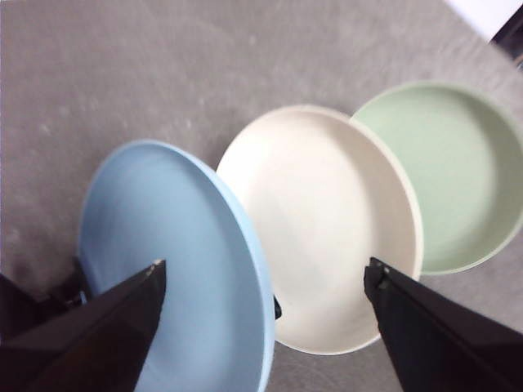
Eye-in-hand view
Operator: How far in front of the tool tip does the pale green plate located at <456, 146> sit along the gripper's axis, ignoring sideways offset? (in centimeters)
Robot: 27.2 centimeters
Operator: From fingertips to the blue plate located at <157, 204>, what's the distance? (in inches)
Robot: 6.4 inches
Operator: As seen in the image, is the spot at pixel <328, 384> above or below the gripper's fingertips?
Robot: below
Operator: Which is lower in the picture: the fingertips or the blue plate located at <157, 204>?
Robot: the fingertips
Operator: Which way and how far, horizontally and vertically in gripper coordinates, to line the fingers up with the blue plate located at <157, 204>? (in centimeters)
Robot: left 8.1 centimeters, then down 2.9 centimeters
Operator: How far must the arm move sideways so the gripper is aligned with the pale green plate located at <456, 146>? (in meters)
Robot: right 0.199 meters
